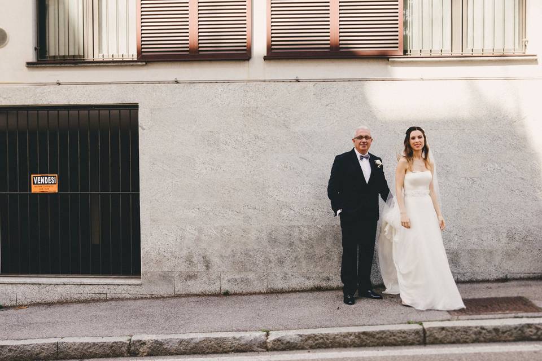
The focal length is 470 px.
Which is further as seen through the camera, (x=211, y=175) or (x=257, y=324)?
(x=211, y=175)

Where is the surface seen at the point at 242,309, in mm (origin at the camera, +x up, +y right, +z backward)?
(-1556, -344, -5625)

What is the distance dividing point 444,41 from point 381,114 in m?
1.46

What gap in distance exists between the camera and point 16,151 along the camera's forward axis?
6.66 metres

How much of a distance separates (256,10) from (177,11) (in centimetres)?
110

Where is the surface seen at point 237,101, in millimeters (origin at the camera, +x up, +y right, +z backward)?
(1077, -452, -6379)

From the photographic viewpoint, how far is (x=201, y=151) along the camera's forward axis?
6414mm

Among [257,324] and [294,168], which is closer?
[257,324]

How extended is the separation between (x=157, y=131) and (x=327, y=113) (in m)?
2.34

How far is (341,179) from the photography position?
221 inches

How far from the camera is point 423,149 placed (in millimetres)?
5559

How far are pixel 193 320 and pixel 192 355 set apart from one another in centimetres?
64

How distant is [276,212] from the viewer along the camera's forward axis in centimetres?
638

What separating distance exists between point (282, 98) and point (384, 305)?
2.98 metres

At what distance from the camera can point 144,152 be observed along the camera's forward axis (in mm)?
6430

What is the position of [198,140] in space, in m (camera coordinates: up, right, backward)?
(0.55, -1.00, -6.41)

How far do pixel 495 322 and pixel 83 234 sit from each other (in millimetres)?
5369

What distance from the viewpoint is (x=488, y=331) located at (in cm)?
456

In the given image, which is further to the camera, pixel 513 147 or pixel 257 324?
pixel 513 147

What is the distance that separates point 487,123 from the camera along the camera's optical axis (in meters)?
6.31

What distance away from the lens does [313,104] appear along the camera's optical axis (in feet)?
20.8
